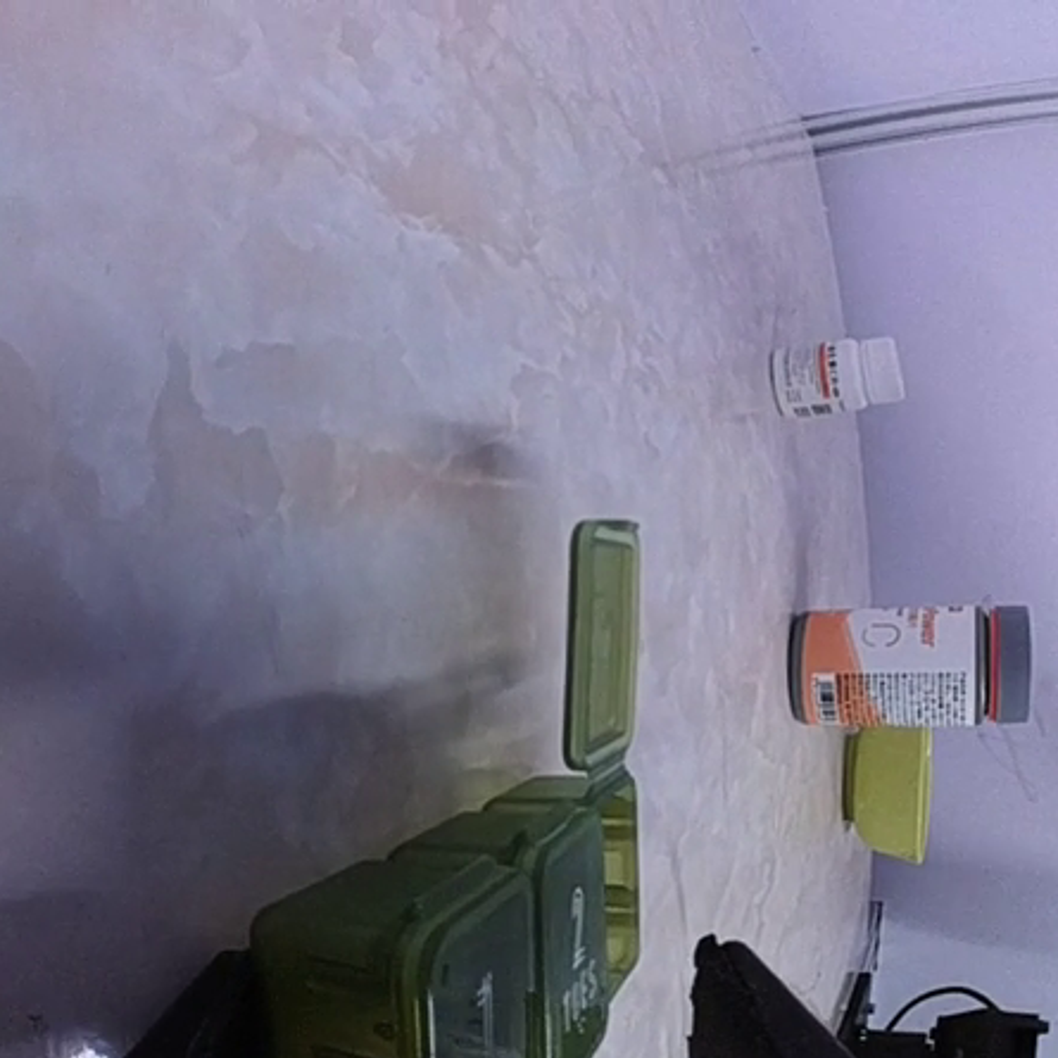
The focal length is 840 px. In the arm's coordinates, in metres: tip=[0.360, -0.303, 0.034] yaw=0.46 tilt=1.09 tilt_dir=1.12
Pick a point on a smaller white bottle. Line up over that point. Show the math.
Smaller white bottle: pixel (845, 374)
Spot straight below the gripper: (481, 987)
Offset right in the image ≈ 0.284 m
Offset up in the image ≈ 0.164 m
Image right, in the arm's axes = (cos(yaw), sin(yaw)) = (cos(0.46), sin(0.46)) = (0.896, 0.444)
Image up, in the arm's axes = (-sin(yaw), cos(yaw)) = (-0.444, 0.896)
Move = offset right * image right + offset up * image up = 0.284 * (0.896, 0.444) + 0.164 * (-0.444, 0.896) = (0.182, 0.273) m
Goal = tip + move = (0.360, -0.303) + (0.182, 0.273) = (0.542, -0.030) m
Distance to move = sqrt(0.182^2 + 0.273^2) = 0.328 m
Already lined up (within 0.02 m)? 0.328 >= 0.02, so no
